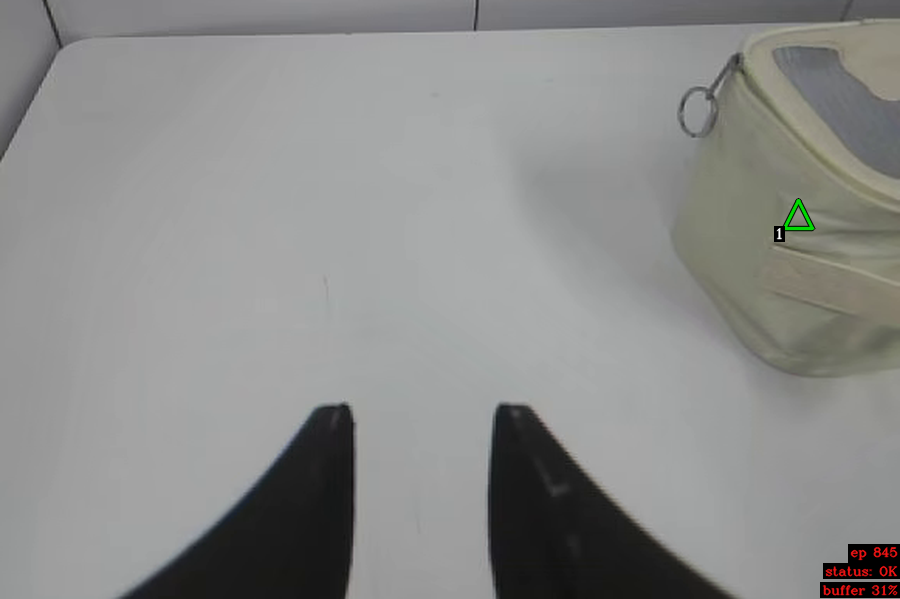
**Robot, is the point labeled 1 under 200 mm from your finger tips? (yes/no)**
no

